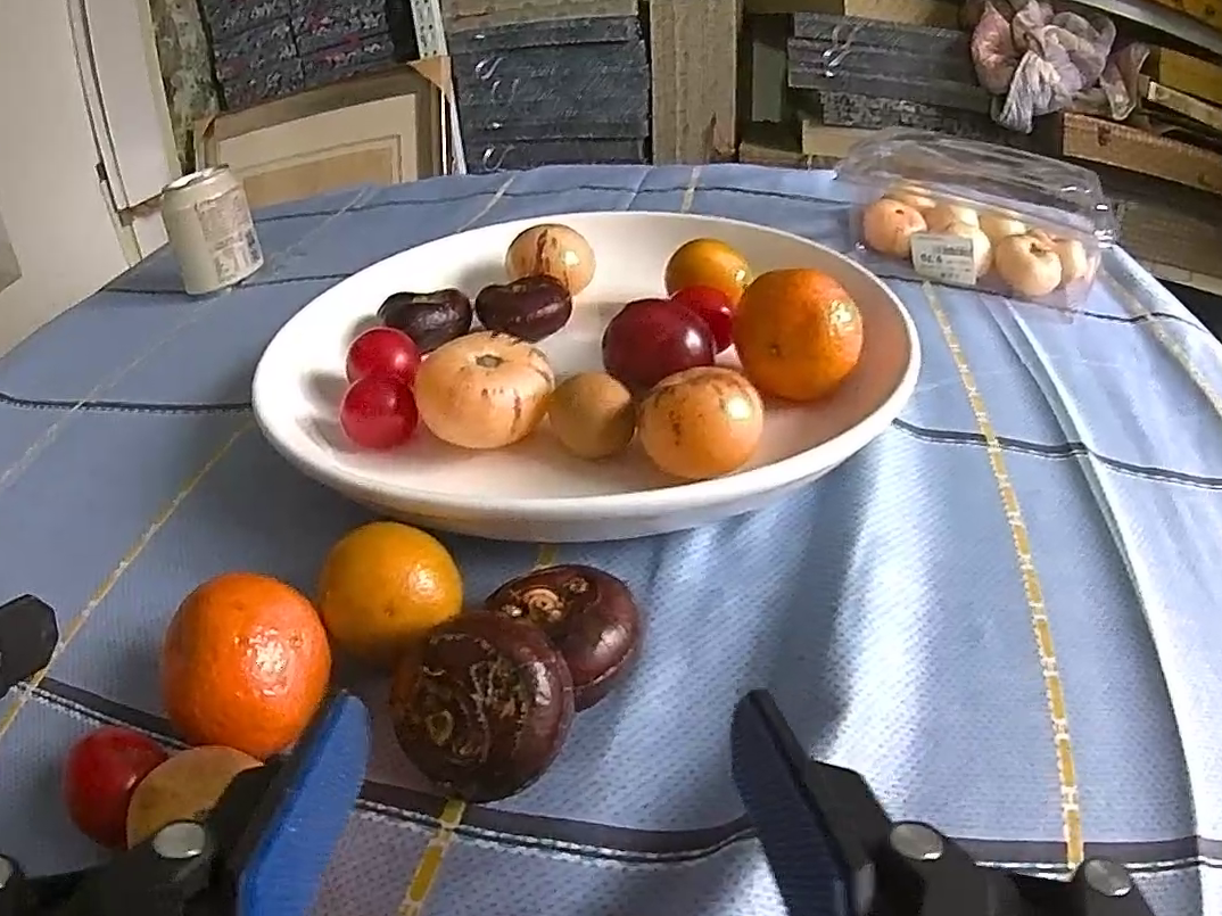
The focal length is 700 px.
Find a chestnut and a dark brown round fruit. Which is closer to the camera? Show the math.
Chestnut: at (534, 305), depth ≈ 29.2 cm
Dark brown round fruit: at (484, 701), depth ≈ 14.0 cm
Depths: 14.0 < 29.2
Closer to the camera: dark brown round fruit
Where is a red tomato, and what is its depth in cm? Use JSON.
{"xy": [110, 762], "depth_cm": 13.9}
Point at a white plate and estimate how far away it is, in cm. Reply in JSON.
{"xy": [477, 501], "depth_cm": 17.4}
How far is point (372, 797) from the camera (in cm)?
15.7
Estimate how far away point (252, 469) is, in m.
0.269
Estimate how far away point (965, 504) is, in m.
0.207
